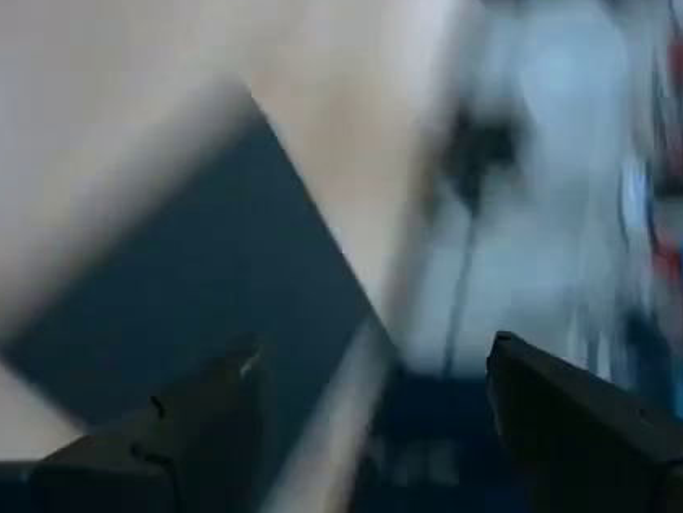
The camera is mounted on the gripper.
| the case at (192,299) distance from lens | 0.16 meters |
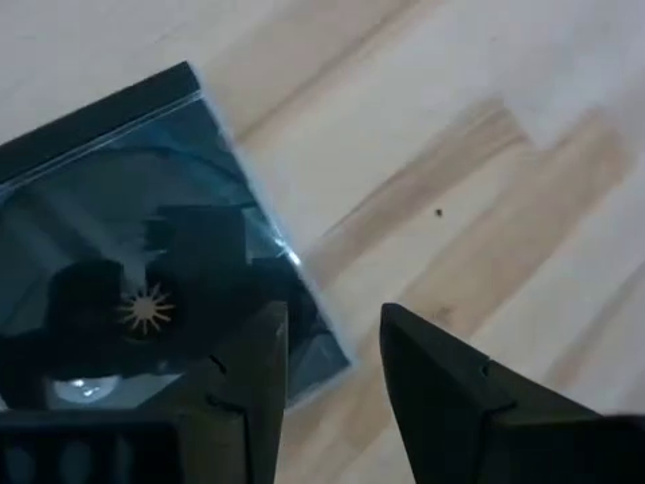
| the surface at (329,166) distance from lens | 0.19 meters |
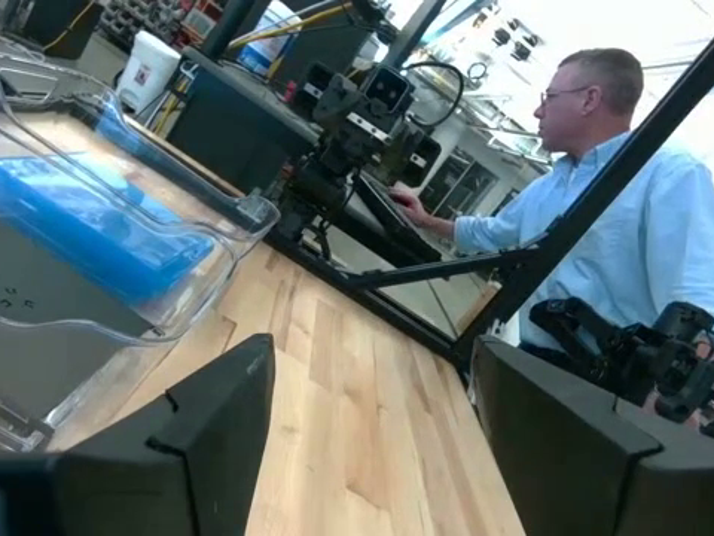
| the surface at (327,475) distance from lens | 0.29 meters |
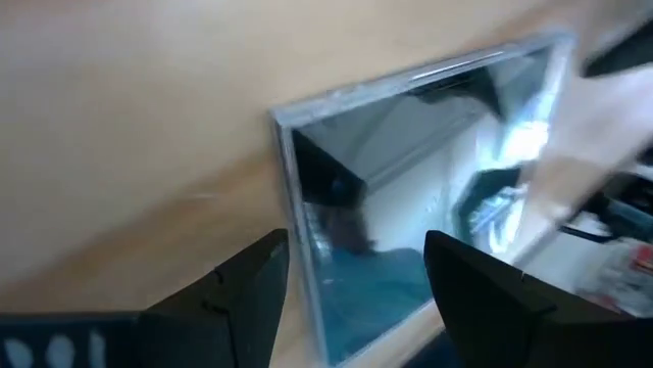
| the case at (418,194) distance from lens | 0.14 meters |
